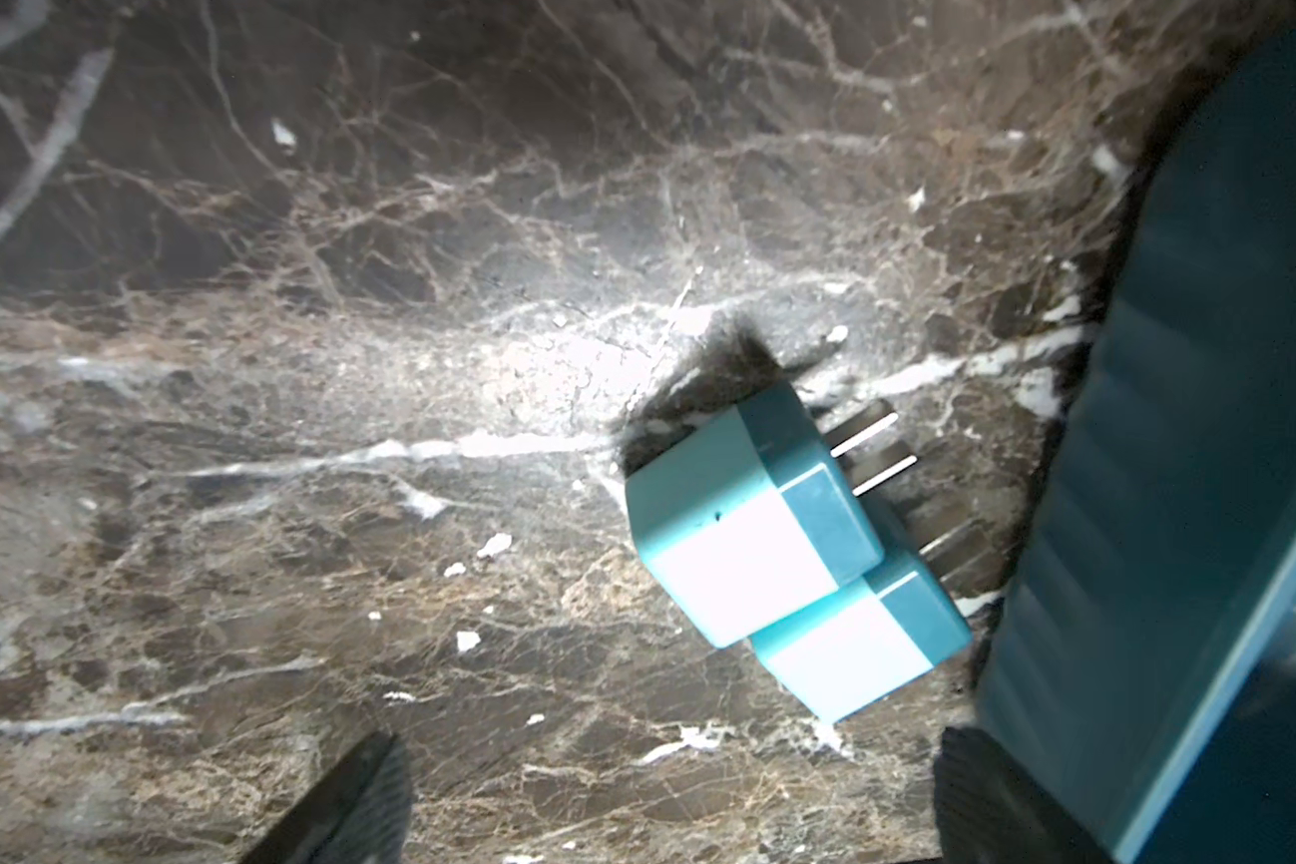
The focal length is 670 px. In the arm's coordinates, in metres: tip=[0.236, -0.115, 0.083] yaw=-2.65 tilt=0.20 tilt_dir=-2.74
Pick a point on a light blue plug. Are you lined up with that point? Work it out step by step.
Light blue plug: pixel (754, 535)
Where the gripper would land: (605, 466)
Error right in the picture ≈ 0.027 m
Error up in the picture ≈ -0.001 m
Picture right, in the arm's axes = (cos(yaw), sin(yaw)) = (cos(-2.65), sin(-2.65)) = (-0.882, -0.472)
Picture up, in the arm's axes = (-sin(yaw), cos(yaw)) = (0.472, -0.882)
Move = error right × picture right + error up × picture up = 0.027 × (-0.882, -0.472) + (-0.001) × (0.472, -0.882) = (-0.024, -0.012) m
New position = tip + move = (0.236, -0.115) + (-0.024, -0.012) = (0.212, -0.127) m
Length of the move = √((-0.024)² + (-0.012)²) = 0.027 m
Lined up (within 0.02 m)? 0.027 ≥ 0.02, so no
